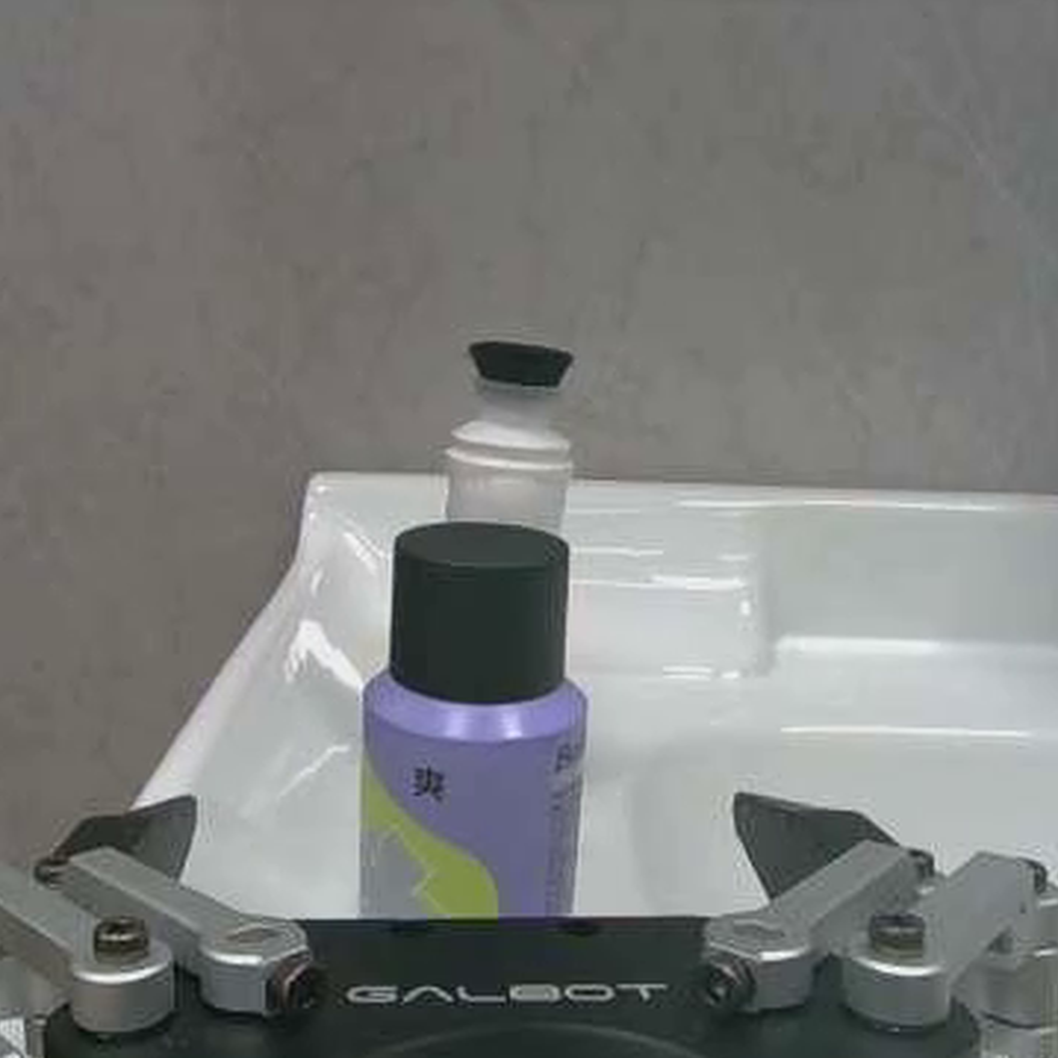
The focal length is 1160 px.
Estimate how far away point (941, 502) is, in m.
0.542
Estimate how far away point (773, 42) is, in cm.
51.3
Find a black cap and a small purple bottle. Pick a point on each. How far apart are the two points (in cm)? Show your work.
Black cap: at (478, 587), depth: about 21.3 cm
Small purple bottle: at (473, 714), depth: about 21.4 cm
Gap in the image plane: about 2.3 cm
Depth gap = 21.4 - 21.3 = 0.1 cm
Total distance = sqrt(gap in the image plane^2 + depth gap^2) = sqrt(2.3^2 + 0.1^2) = 2.3 cm
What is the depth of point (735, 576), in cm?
53.1
